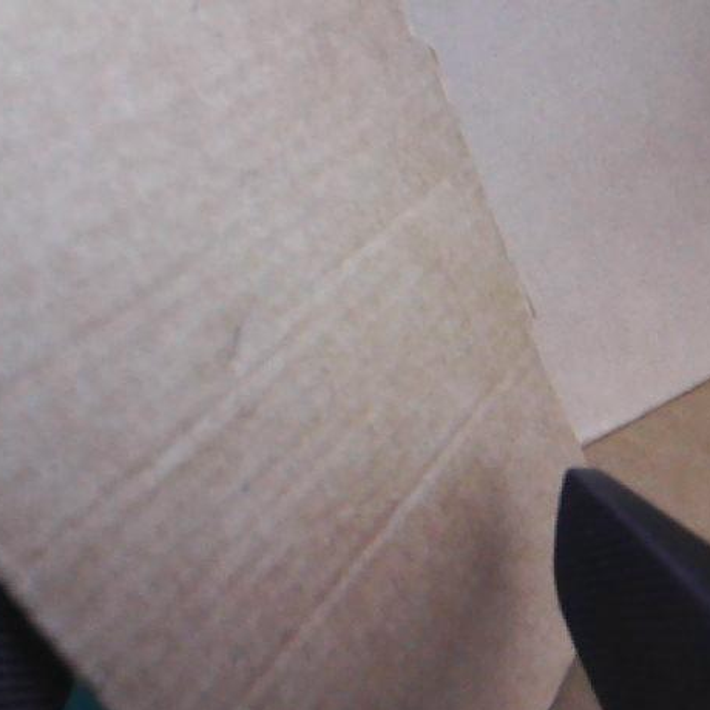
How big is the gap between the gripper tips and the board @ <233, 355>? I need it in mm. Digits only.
39
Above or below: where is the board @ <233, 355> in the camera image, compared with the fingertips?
above
